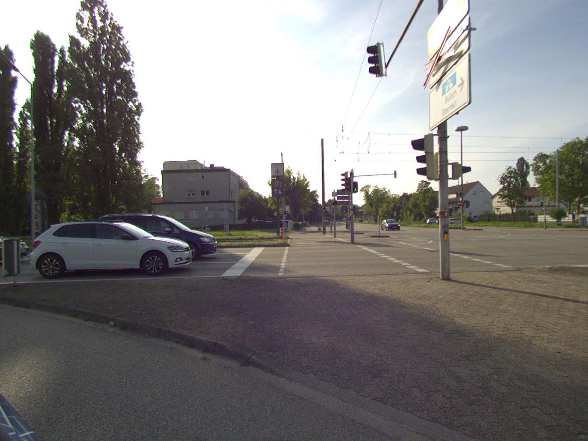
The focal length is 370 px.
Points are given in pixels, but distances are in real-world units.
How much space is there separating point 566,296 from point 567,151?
2857 inches

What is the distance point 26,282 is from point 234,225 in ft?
199

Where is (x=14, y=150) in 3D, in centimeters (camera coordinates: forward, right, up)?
(5414, -4188, 1018)

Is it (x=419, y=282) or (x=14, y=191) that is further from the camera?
(x=14, y=191)

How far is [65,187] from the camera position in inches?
1733

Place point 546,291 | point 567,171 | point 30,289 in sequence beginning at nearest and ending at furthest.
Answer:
1. point 546,291
2. point 30,289
3. point 567,171

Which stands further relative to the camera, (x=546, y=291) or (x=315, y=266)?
(x=315, y=266)

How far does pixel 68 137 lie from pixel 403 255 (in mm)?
53924

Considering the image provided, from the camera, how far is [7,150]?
165ft

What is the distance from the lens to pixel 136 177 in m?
49.3

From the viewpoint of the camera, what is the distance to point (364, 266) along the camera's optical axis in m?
11.0

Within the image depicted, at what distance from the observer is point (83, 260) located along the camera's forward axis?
926 centimetres

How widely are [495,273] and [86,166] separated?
1768 inches

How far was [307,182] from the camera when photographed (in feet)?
205

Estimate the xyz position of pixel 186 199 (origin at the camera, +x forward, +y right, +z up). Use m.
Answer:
(71.46, -21.12, 4.01)

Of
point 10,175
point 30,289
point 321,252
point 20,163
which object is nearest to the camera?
point 30,289

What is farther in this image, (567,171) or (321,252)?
(567,171)

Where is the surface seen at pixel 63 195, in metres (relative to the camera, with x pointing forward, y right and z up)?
(42.70, -27.25, 2.84)

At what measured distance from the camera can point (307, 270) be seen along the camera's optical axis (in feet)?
33.5

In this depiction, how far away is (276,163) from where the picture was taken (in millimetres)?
27350

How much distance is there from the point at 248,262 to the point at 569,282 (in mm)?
8509

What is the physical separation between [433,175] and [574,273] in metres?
4.04

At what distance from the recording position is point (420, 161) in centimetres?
811
